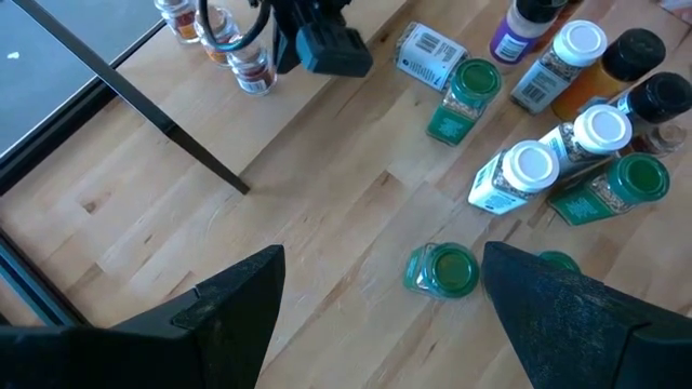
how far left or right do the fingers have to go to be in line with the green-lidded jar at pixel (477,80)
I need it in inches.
right: 4
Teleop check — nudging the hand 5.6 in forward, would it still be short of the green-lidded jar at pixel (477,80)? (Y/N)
Y
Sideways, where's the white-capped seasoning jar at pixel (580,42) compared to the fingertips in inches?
right: 8
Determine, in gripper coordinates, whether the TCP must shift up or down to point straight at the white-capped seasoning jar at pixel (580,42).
up
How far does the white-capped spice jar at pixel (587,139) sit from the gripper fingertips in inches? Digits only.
12
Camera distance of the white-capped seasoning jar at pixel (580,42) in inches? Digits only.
13
